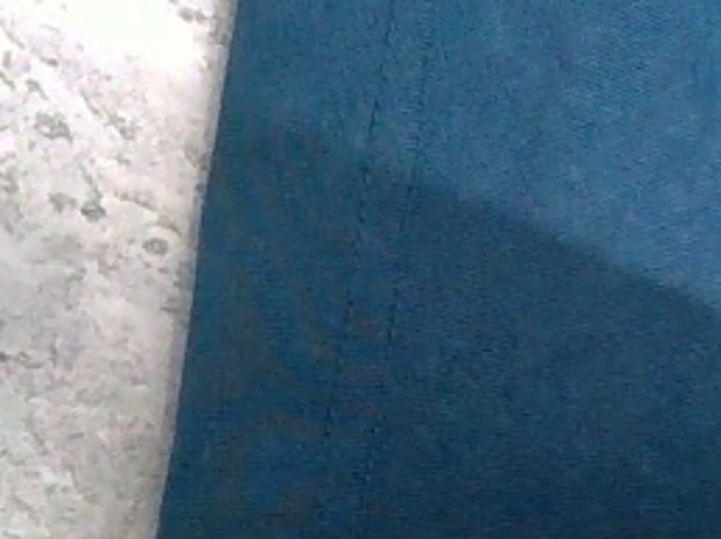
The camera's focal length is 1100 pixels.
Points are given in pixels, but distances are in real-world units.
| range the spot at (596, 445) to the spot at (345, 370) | 0.04 meters |
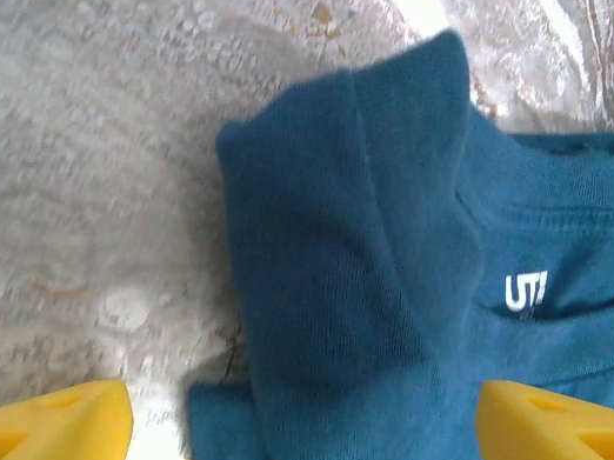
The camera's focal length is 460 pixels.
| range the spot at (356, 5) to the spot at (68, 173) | 0.08 meters |
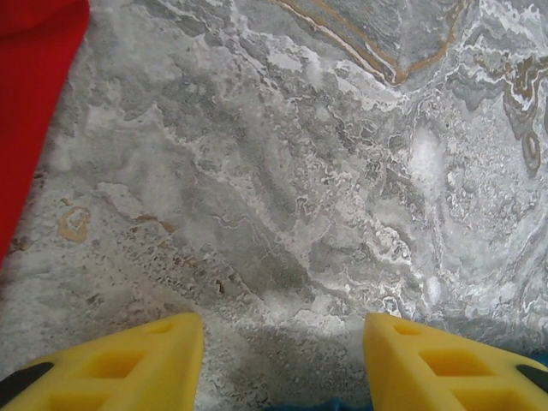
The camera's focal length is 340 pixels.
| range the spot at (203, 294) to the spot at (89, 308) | 0.03 meters |
